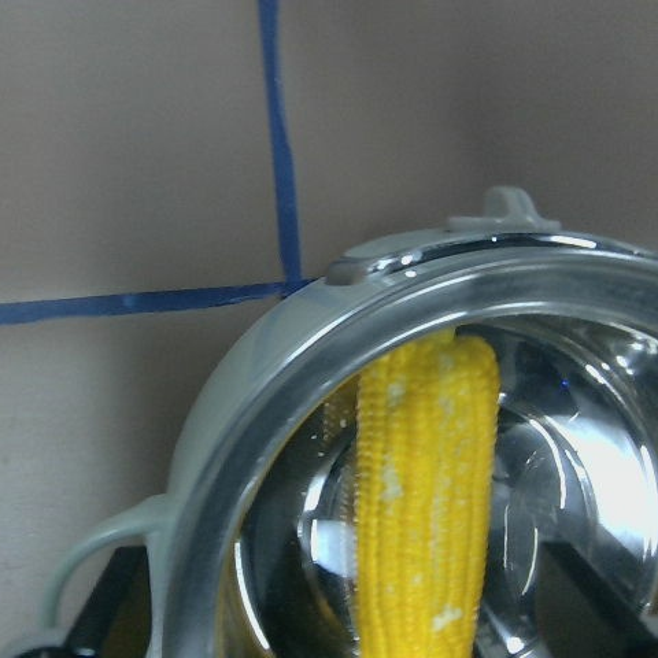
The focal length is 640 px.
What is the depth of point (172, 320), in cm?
27.8
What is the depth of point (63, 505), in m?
0.28
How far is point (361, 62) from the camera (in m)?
0.28
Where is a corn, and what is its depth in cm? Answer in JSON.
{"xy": [429, 394], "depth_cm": 21.7}
